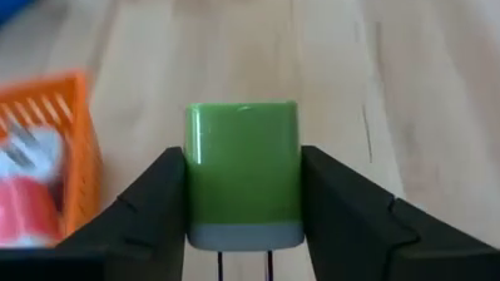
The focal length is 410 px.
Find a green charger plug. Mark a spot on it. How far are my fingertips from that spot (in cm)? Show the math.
Where the fingertips would meet: pixel (246, 162), depth ≈ 11.0 cm
Green charger plug: pixel (242, 173), depth ≈ 8.9 cm
Forward = object depth − fingertip depth = 8.9 − 11.0 = -2.1 cm
Right of the fingertips ≈ -0.3 cm
Down from the fingertips ≈ -0.1 cm
Total distance = √(forward² + right² + down²) = √((-2.1)² + (-0.3)² + (-0.1)²) = 2.1 cm
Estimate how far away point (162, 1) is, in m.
0.310
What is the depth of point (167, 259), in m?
0.074
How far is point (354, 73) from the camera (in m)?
0.238
